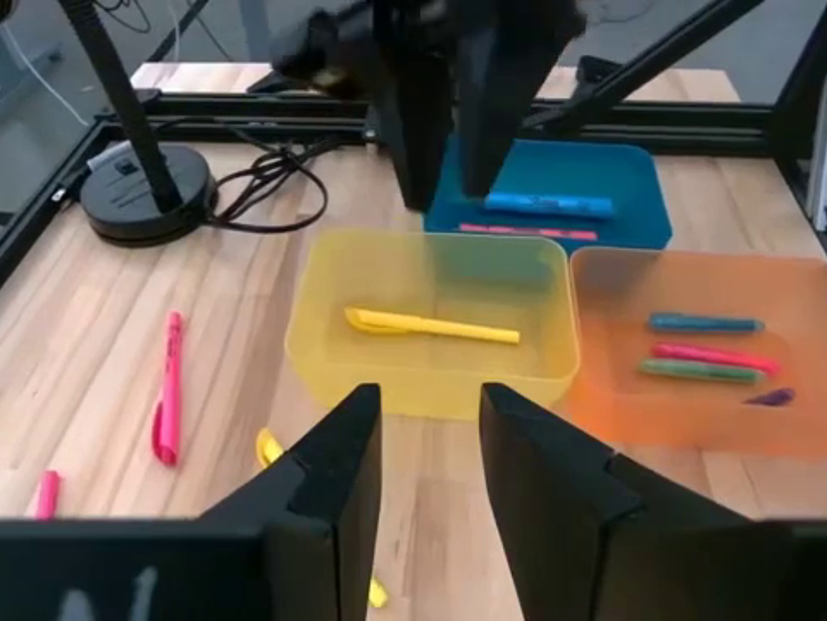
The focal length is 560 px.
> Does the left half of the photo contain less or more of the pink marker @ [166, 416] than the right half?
more
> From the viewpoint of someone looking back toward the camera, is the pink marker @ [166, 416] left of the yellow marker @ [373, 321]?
no
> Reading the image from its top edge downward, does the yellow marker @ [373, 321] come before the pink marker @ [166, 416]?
yes
